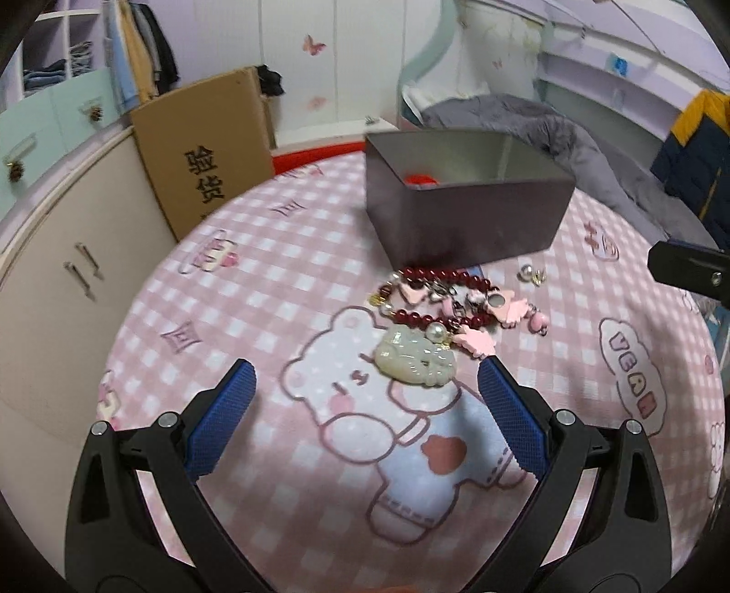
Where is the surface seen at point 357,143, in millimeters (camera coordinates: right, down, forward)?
(-50, -680, 1276)

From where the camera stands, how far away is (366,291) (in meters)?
0.177

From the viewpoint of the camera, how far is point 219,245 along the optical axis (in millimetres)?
212

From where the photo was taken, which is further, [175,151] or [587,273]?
[175,151]

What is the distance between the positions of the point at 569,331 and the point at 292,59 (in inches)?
65.28

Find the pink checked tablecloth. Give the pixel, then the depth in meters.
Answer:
(283, 292), 0.177 meters

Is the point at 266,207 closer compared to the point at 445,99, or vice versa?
the point at 266,207

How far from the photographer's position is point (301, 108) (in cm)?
135.5

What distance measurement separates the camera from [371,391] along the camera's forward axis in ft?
0.436

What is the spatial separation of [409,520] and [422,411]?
0.055 meters

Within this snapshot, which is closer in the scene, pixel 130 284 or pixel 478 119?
pixel 130 284

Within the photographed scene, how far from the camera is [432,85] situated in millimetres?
1399

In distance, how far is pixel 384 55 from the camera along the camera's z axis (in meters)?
1.232

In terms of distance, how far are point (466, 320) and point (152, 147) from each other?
104.6 cm

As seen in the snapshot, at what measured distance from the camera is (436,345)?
0.473 ft

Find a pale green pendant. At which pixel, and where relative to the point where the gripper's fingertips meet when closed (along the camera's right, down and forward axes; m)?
(414, 361), offset (0.024, 0.005, 0.006)

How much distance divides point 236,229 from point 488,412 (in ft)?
0.761

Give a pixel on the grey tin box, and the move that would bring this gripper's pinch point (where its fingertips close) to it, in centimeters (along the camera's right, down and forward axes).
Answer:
[470, 219], offset (6.1, -7.1, 2.6)

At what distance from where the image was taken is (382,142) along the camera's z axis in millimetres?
200

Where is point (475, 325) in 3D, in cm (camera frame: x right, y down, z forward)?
(6.3, 2.6, 15.4)
